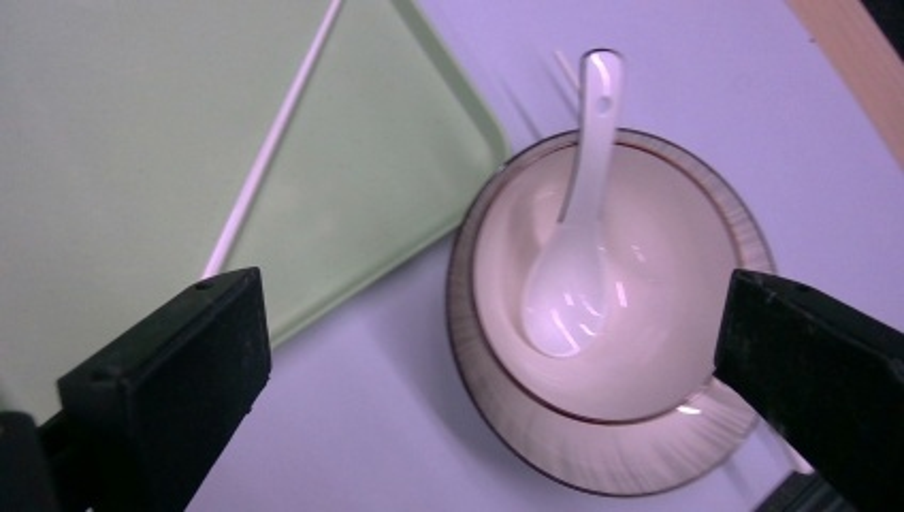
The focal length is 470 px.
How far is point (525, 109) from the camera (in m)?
0.268
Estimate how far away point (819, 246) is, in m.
0.294
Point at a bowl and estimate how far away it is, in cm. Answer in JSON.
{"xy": [640, 321], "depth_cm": 23.2}
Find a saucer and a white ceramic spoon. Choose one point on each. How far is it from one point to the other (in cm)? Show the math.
Saucer: pixel (595, 457), depth ≈ 22.4 cm
White ceramic spoon: pixel (572, 265), depth ≈ 21.6 cm
Offset in the image plane ≈ 9.5 cm
Depth offset = 22.4 - 21.6 = 0.8 cm
Distance = √(offset in the image plane² + depth offset²) = √(9.5² + 0.8²) = 9.5 cm
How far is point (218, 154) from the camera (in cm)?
22.9
